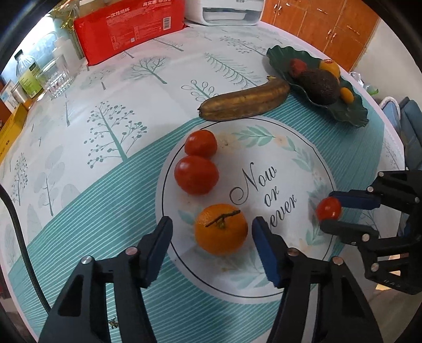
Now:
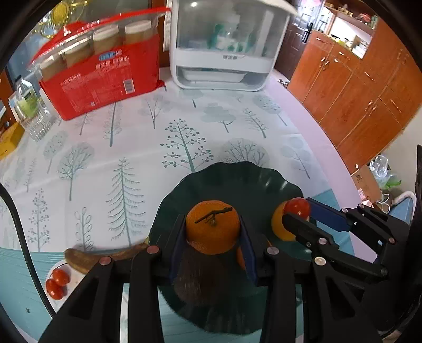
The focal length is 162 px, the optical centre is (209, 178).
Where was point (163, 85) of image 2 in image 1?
[186, 25]
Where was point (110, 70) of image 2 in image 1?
[155, 7]
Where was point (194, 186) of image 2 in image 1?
[275, 53]
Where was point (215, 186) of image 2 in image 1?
[283, 56]
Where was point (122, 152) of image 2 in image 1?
[199, 51]
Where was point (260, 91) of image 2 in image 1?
[256, 25]
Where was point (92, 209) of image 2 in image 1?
[203, 78]
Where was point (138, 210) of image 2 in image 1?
[247, 70]
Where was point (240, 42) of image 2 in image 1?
out of view
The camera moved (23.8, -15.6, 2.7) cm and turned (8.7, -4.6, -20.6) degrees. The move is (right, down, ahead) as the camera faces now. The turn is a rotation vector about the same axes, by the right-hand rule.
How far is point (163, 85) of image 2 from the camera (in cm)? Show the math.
Match in image 1: (186, 25)
Lens distortion: too large to triangulate
Estimated depth ≈ 36.0 cm
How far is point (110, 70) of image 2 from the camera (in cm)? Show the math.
Match in image 1: (155, 7)
Lens distortion: too large to triangulate
Estimated depth ≈ 23.2 cm
